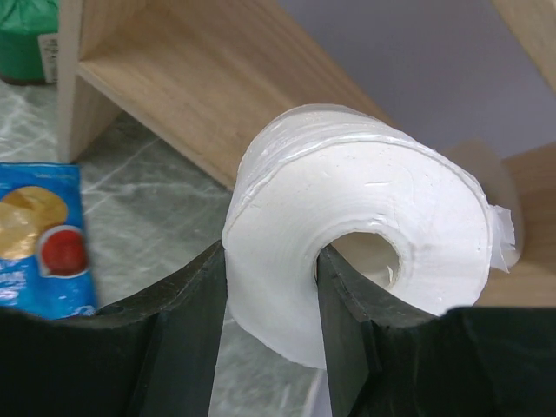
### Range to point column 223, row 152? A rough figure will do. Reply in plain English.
Point column 223, row 152 appears at a camera distance of 11 inches.

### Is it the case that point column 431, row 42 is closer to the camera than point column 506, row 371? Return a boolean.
false

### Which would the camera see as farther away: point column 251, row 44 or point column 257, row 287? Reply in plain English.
In terms of distance to the camera, between point column 251, row 44 and point column 257, row 287 the larger belongs to point column 251, row 44.

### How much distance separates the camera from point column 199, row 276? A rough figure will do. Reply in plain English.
The distance from the camera to point column 199, row 276 comes out to 4 inches.

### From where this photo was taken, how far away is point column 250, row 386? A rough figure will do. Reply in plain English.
From where the picture was taken, point column 250, row 386 is about 18 inches away.

